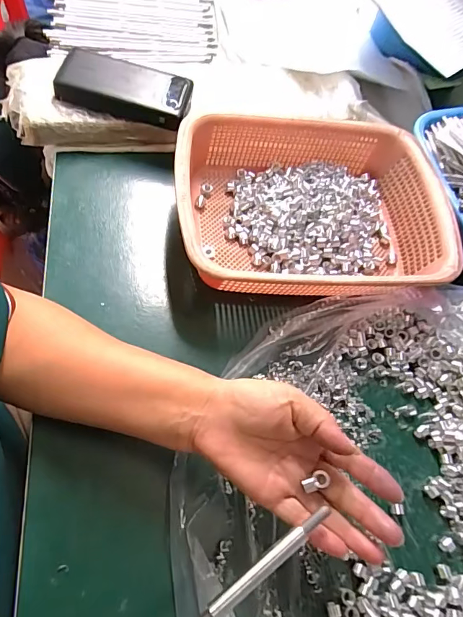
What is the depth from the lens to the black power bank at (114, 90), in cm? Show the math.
Opposite edges: (57, 71), (189, 108)
Real span across the line of sight ≈ 16.3 cm
Span in the image = √((189 − 57)² + (108 − 71)²) = 137 px
Focal length ≈ 420 px
Depth = focal length × real span ÷ span in the image = 420 × 16.3 ÷ 137 = 50.0 cm
